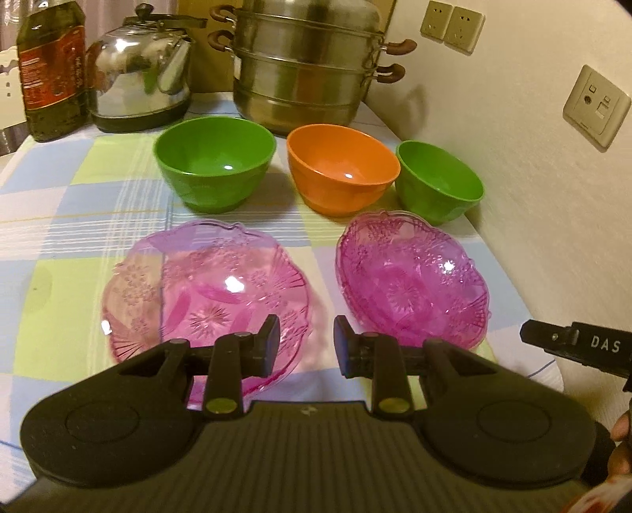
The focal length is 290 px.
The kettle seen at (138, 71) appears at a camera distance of thirty-nine centimetres.
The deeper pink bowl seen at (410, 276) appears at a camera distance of thirty-four centimetres.
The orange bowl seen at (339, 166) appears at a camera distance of forty-three centimetres.
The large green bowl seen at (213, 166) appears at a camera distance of thirty-nine centimetres.
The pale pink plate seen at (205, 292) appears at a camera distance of twenty-eight centimetres.
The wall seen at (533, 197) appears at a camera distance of thirty-four centimetres.
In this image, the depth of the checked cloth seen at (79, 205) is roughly thirty-two centimetres.
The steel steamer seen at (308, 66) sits forty-one centimetres from the camera.
